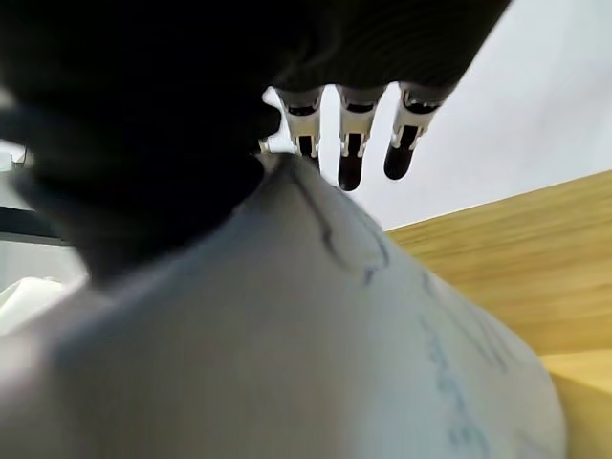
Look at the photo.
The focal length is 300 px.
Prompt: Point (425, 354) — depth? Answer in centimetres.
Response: About 7.2 centimetres from the camera.

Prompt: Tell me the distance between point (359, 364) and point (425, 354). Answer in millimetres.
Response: Best guess: 17 millimetres.

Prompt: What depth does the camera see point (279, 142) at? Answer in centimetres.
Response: Roughly 30.3 centimetres from the viewpoint.

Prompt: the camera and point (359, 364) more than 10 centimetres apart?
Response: No

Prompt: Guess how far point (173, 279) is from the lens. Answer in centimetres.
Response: 5.4 centimetres from the camera.

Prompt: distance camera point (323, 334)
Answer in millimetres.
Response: Point (323, 334) sits about 66 millimetres away.

